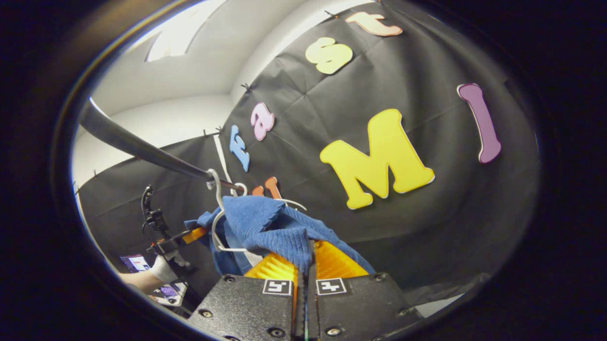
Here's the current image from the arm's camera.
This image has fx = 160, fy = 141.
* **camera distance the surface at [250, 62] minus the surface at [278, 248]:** 49.8 inches
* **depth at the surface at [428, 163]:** 14.1 inches
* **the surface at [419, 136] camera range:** 14.3 inches
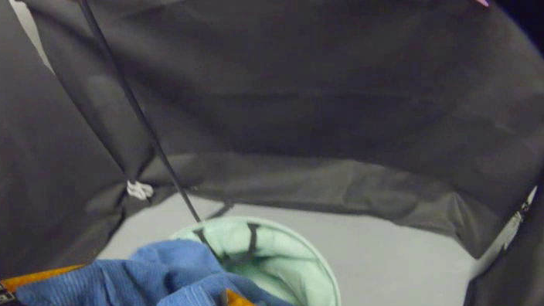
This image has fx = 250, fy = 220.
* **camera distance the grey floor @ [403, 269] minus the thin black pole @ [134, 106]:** 8.7 inches
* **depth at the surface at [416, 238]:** 32.8 inches
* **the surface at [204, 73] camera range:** 25.6 inches
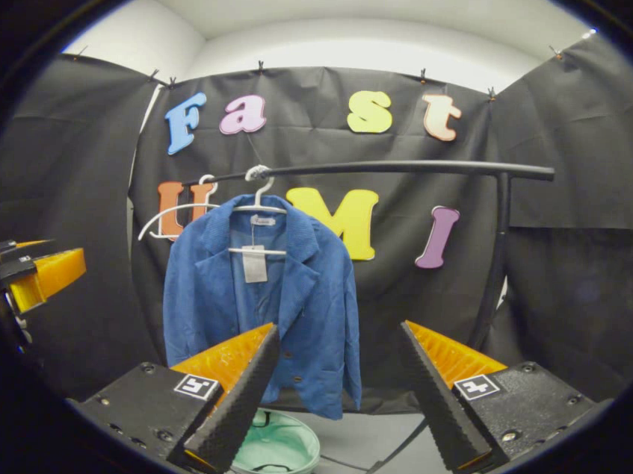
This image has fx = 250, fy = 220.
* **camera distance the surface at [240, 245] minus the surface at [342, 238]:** -15.9 inches
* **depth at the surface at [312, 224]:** 18.8 inches
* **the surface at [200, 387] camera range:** 2.6 inches
